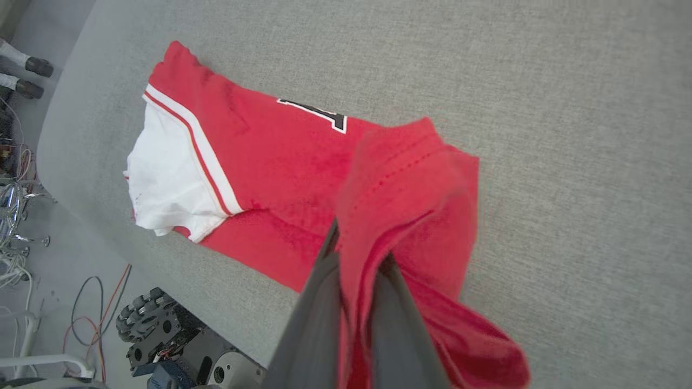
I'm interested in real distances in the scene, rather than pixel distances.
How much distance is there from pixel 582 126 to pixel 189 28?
383 mm

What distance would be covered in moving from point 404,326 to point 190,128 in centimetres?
24.2

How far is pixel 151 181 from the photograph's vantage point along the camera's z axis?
249 millimetres

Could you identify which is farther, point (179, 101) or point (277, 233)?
point (179, 101)

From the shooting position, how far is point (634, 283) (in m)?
0.13

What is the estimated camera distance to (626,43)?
5.84 inches

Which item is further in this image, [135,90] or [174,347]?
[174,347]

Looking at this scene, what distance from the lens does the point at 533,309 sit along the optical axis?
14.8 centimetres

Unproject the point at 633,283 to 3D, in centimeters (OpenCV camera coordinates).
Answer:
(15.4, 4.8, 13.2)

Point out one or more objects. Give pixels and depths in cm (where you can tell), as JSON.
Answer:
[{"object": "hem", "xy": [410, 179]}, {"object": "black number", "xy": [319, 111], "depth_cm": 20.8}]

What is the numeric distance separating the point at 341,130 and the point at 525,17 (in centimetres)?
14.5

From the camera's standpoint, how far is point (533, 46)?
0.17m

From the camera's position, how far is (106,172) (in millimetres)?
338

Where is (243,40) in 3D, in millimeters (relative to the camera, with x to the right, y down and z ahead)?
(-99, -151, 261)

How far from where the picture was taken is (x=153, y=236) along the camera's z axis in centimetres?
28.9

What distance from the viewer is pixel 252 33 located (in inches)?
10.16

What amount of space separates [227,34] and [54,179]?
1.327ft

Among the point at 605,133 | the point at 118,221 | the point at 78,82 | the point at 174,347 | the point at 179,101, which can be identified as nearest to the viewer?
the point at 605,133
